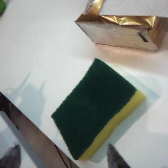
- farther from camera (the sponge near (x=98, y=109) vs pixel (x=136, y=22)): the sponge near (x=98, y=109)
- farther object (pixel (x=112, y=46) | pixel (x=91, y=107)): pixel (x=112, y=46)
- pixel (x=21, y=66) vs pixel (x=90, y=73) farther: pixel (x=21, y=66)
